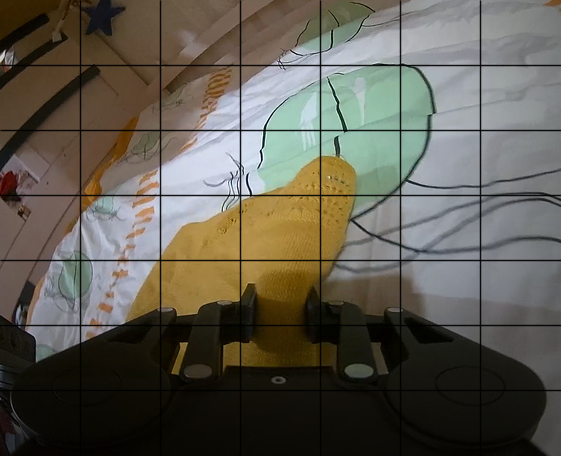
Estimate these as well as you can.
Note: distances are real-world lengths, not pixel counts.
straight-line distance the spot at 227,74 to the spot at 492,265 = 90.8cm
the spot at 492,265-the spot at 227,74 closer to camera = the spot at 492,265
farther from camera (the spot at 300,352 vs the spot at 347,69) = the spot at 347,69
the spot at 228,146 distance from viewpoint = 39.9cm
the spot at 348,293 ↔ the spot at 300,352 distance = 6.2cm
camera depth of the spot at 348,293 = 16.2cm
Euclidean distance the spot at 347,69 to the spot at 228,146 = 20.9cm
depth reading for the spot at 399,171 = 19.1cm
